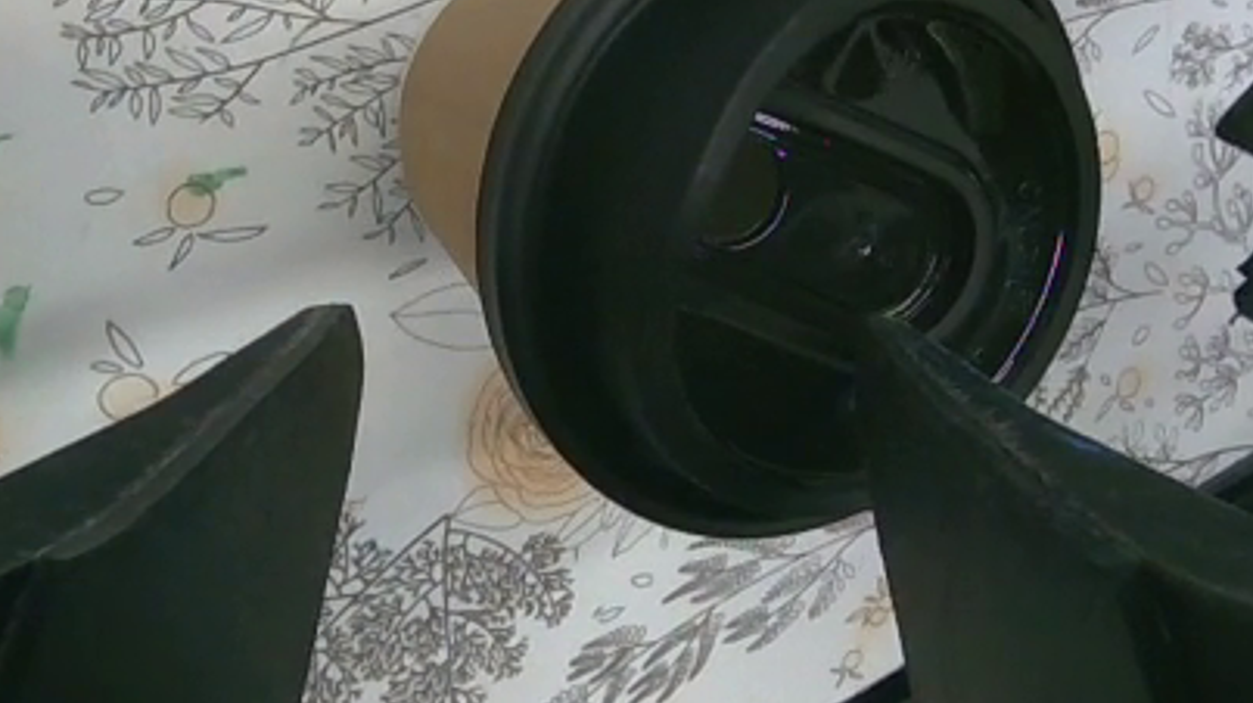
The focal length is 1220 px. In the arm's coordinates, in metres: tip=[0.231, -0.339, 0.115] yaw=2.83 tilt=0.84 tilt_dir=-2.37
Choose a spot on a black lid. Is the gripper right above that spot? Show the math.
Black lid: pixel (794, 122)
Where the gripper would land: (602, 345)
Error right in the image ≈ 0.018 m
Error up in the image ≈ 0.028 m
Image right, in the arm's axes = (cos(yaw), sin(yaw)) = (cos(2.83), sin(2.83)) = (-0.952, 0.307)
Image up, in the arm's axes = (-sin(yaw), cos(yaw)) = (-0.307, -0.952)
Move = error right * image right + error up * image up = 0.018 * (-0.952, 0.307) + 0.028 * (-0.307, -0.952) = (-0.026, -0.021) m
Goal = tip + move = (0.231, -0.339) + (-0.026, -0.021) = (0.205, -0.360) m
Length of the move = sqrt((-0.026)^2 + (-0.021)^2) = 0.033 m
Lined up (within 0.02 m)? 0.033 >= 0.02, so no
